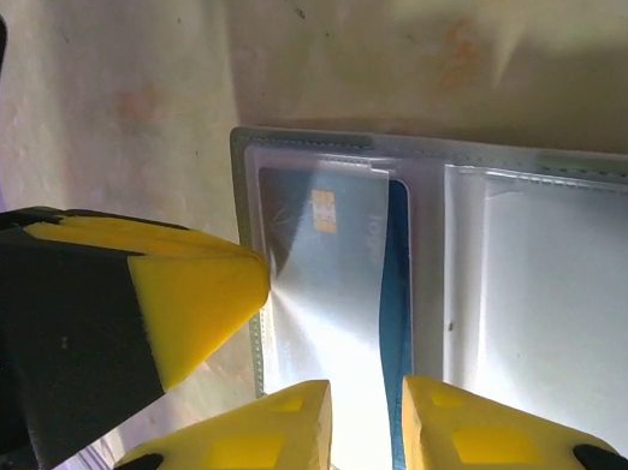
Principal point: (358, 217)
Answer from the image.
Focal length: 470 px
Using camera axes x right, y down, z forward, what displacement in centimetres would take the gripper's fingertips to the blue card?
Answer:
(0.7, -1.0, 2.0)
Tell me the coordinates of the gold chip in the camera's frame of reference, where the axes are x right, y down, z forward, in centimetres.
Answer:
(-0.9, -0.2, 12.2)
